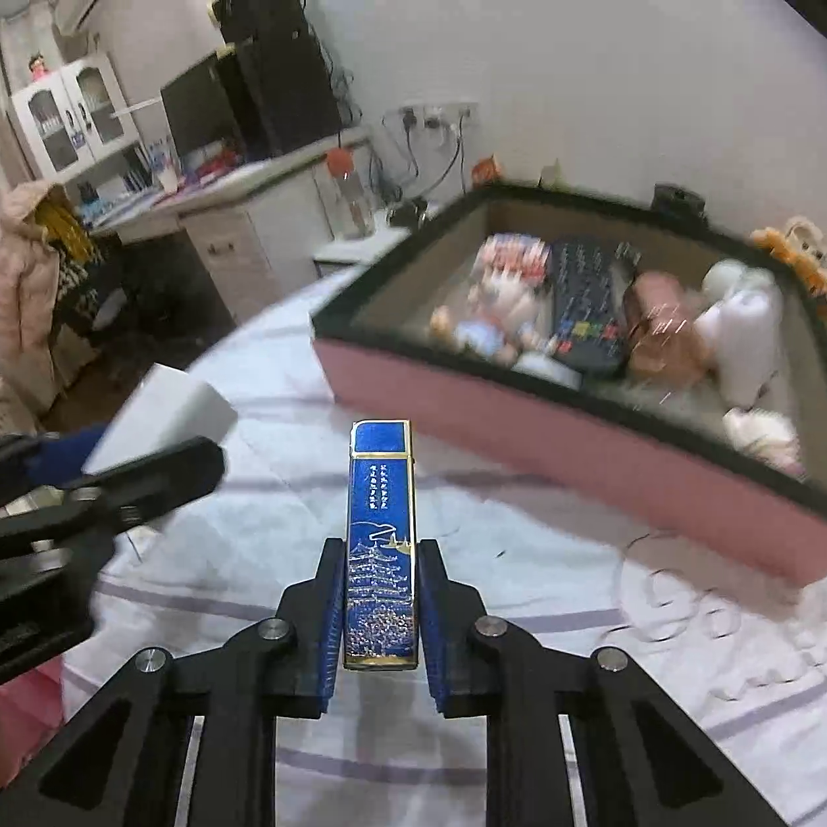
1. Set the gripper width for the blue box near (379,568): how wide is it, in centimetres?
1.9
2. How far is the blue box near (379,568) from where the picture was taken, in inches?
4.2
